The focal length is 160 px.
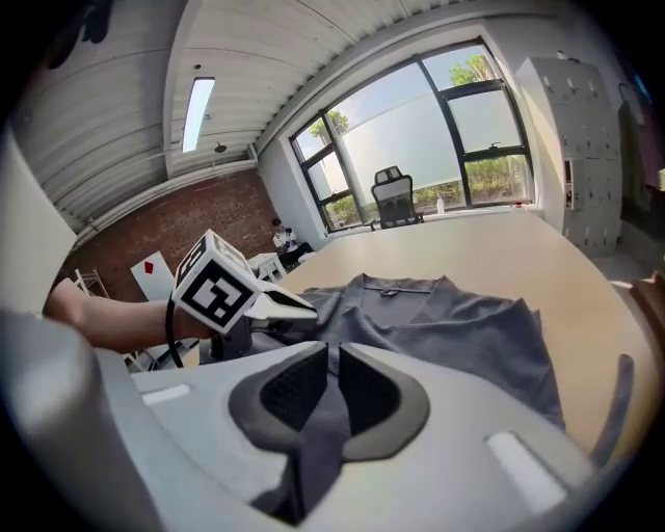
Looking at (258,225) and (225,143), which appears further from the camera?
(258,225)

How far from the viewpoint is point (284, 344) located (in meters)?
0.30

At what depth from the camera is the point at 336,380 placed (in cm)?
19.1

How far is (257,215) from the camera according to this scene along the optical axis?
10.891 ft

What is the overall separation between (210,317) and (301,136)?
11.859 ft

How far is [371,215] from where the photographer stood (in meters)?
2.70

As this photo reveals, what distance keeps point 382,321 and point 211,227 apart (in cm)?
355.3

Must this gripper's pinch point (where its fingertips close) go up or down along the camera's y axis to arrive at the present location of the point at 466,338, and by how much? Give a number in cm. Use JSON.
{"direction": "down", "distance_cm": 4.5}

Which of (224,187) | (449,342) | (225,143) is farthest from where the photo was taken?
(224,187)

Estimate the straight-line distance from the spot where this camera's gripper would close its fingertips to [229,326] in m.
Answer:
0.10

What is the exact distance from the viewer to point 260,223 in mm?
3384

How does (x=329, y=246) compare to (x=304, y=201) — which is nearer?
(x=329, y=246)

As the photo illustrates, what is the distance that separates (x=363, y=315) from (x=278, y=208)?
3.85 meters

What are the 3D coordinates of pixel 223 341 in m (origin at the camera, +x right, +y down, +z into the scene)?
(-0.125, 0.086, 0.148)

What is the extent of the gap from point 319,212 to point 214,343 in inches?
131.32

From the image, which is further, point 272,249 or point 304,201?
point 272,249

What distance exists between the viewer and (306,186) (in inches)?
117.73

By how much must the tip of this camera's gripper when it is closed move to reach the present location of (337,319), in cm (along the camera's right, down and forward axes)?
(1.6, 5.6, 20.5)

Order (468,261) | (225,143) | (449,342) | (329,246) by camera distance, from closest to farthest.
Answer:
(449,342) → (468,261) → (329,246) → (225,143)

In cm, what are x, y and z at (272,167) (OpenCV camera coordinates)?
(-132.0, -216.6, 297.6)

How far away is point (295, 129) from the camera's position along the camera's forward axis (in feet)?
7.86

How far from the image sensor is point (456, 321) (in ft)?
0.63

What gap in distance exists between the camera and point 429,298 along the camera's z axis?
0.855ft

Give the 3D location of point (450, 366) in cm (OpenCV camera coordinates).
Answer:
(14.4, 12.3, 14.6)

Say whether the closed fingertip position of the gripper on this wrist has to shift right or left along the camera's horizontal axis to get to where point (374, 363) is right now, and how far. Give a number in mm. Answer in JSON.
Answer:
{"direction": "right", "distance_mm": 30}

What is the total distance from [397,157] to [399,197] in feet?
2.66

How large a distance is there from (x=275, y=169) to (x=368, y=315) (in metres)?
3.69
